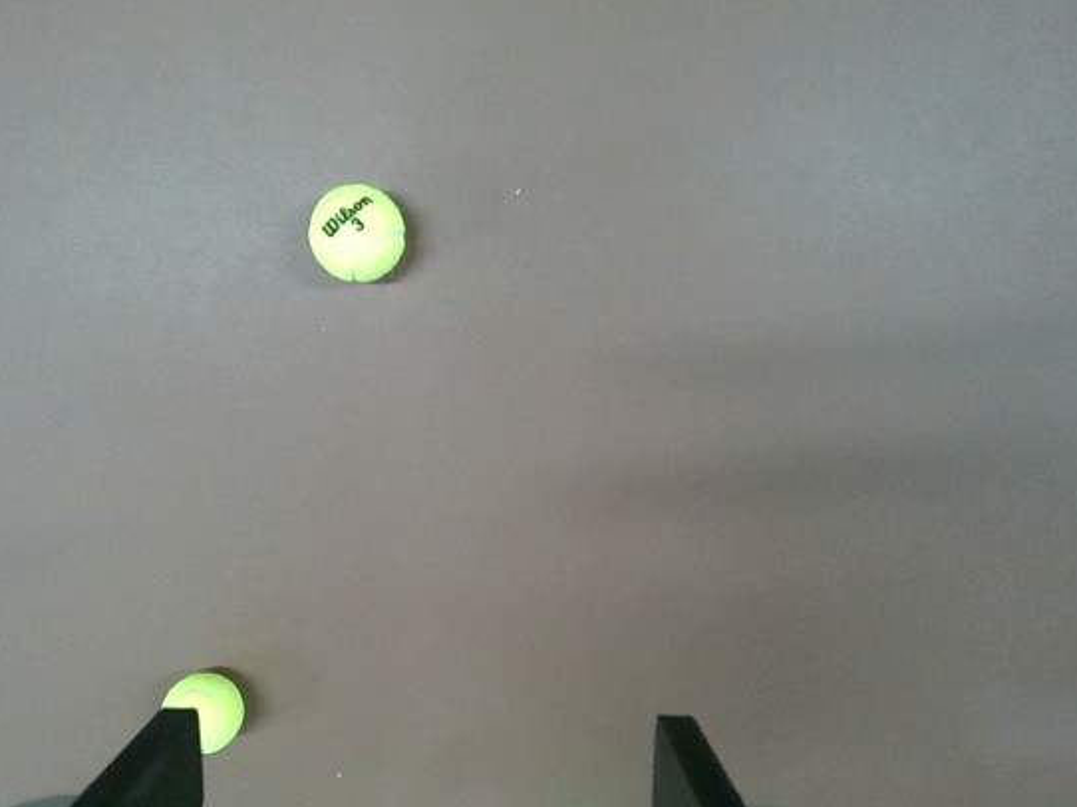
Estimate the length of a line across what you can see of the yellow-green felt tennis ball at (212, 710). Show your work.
Real size ≈ 6.4 cm
Opposite edges: (185, 678), (234, 736)
Size in pixels = √((234 - 185)² + (736 - 678)²) = 76 px
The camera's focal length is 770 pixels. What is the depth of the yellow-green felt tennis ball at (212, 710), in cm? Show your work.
Distance from the camera = focal length × real size / size in pixels = 770 × 6.4 / 76 = 64.8 cm
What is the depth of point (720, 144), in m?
0.57
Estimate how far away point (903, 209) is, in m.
0.58
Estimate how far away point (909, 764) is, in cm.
68.9
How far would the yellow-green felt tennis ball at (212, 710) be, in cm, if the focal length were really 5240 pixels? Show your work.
Distance from the camera = focal length × real size / size in pixels = 5240 × 6.4 / 76 = 441.3 cm
